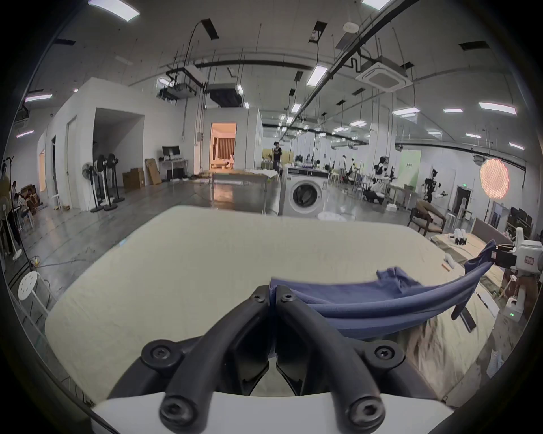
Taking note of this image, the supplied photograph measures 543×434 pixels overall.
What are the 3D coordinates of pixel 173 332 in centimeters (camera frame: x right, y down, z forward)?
(-23.4, 27.6, 26.7)

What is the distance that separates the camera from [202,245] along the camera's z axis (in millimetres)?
641

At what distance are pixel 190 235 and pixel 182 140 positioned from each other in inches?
256.15

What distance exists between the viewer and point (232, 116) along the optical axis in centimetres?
584.5

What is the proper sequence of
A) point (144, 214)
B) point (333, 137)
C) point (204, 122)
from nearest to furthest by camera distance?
point (144, 214) < point (204, 122) < point (333, 137)

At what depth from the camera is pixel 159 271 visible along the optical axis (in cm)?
44.8

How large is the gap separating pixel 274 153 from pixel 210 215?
6398mm

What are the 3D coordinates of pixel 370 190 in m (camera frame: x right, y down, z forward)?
(3.217, -0.869, 4.547)

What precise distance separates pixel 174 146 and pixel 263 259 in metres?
6.17

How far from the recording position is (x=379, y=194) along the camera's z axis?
439.7cm

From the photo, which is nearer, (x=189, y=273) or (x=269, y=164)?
(x=189, y=273)

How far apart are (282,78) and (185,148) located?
5.76m

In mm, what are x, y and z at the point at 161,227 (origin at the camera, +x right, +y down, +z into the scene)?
(-591, 53, 730)

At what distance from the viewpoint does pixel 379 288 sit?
0.45m

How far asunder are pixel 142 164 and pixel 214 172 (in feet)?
12.98

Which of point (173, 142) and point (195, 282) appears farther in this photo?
point (173, 142)

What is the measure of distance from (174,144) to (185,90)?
2.18 meters

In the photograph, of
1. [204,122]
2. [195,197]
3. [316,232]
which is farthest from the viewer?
[204,122]

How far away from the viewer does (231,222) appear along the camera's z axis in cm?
89.8

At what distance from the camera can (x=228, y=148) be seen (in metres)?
6.59

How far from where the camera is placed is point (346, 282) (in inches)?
19.85

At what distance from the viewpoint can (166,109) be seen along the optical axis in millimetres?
4127

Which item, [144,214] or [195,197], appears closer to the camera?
[144,214]
